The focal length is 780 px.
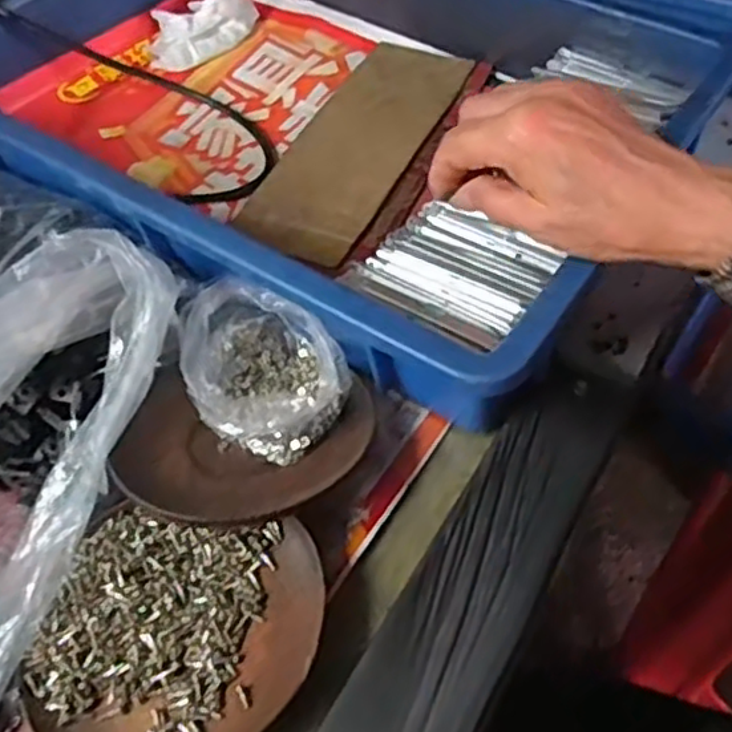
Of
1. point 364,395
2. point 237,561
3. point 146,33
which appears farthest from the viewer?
point 146,33

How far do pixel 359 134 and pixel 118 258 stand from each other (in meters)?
0.191

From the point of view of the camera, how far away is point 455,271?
39.5cm

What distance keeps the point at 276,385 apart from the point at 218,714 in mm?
145

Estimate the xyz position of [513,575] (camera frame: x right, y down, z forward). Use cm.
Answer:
(6.2, 8.7, 33.2)

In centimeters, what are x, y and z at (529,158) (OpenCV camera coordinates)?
(6.6, -8.4, 30.7)

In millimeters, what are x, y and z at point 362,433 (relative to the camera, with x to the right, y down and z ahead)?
(-1, 31, 367)

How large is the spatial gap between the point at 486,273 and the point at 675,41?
0.199 metres

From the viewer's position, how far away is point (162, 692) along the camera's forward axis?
322 millimetres

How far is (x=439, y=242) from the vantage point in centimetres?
40.9

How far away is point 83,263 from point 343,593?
192mm

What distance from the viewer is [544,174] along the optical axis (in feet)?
1.005

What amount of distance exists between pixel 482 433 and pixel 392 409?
4.6cm

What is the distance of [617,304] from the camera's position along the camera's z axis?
1.342 ft

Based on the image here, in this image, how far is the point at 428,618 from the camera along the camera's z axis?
325 millimetres

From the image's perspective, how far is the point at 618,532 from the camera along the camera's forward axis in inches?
40.25

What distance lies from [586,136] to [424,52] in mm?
291

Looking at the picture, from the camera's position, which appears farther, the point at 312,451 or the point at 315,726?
the point at 312,451

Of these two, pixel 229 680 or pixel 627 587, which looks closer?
pixel 229 680

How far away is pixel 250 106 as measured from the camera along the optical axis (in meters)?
0.540

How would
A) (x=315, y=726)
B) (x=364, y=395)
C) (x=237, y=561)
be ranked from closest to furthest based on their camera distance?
(x=315, y=726), (x=237, y=561), (x=364, y=395)

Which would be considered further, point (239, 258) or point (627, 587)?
point (627, 587)

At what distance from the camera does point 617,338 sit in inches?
15.80
